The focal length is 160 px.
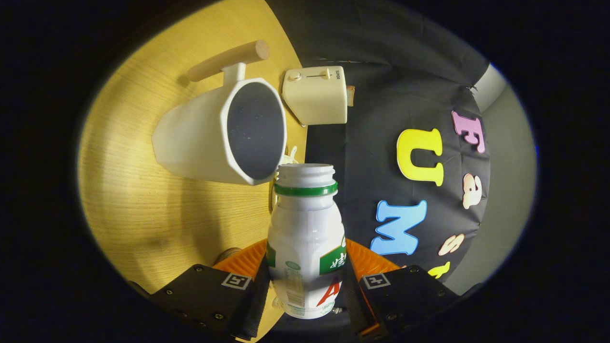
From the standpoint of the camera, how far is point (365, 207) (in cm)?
66.8

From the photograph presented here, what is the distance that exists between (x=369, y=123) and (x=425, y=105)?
428 mm

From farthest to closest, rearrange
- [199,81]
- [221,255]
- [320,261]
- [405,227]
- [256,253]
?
[405,227] > [221,255] > [199,81] > [256,253] > [320,261]

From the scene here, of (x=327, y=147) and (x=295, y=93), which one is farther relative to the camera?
(x=327, y=147)

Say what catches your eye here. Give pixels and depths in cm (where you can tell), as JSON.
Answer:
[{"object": "white plastic bottle", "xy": [306, 238], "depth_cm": 8.4}, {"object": "cream toaster", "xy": [316, 94], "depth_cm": 37.4}, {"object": "wooden handle", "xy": [228, 59]}, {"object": "wooden table", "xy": [141, 200]}, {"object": "white cup", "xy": [199, 137]}]

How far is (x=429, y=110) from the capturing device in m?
0.626

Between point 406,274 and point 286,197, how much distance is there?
9.4cm

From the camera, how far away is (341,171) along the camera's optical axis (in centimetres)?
70.5

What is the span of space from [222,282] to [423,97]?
3.656 feet

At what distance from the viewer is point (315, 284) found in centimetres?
8.3

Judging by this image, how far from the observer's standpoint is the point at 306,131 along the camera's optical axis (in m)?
0.733

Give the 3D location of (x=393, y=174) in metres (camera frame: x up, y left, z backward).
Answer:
(-0.014, -0.412, -0.655)

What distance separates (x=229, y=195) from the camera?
0.777 feet

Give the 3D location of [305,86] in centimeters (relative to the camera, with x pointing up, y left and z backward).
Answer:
(26.2, 0.0, -36.3)

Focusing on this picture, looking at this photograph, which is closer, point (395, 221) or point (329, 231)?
point (329, 231)

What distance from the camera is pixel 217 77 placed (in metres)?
0.168

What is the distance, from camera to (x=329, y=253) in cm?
8.6

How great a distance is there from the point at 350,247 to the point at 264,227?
0.288m
